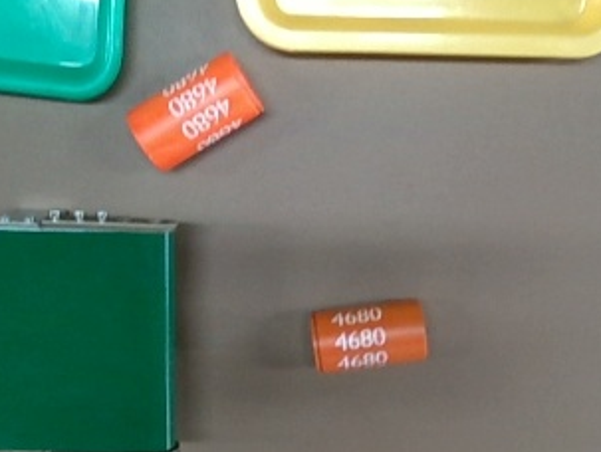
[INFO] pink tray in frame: no
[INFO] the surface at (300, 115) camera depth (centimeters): 55
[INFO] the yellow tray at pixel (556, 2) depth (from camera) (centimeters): 53
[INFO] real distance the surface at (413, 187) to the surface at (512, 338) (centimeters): 14
